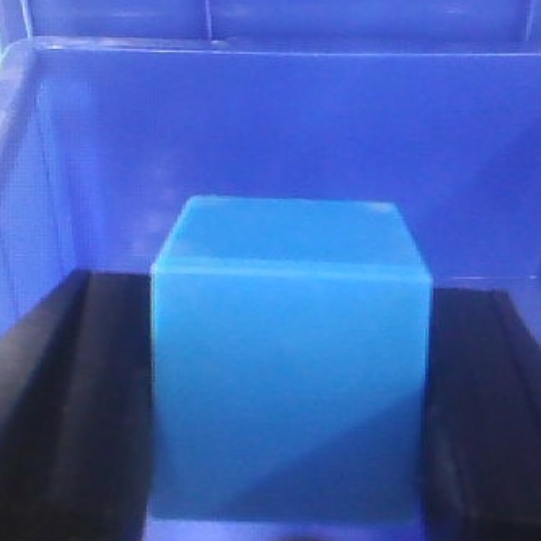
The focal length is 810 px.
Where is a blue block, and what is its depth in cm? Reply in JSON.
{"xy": [294, 302], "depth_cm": 10.1}
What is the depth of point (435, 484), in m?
0.090
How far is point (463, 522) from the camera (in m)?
0.074
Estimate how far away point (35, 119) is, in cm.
43.1
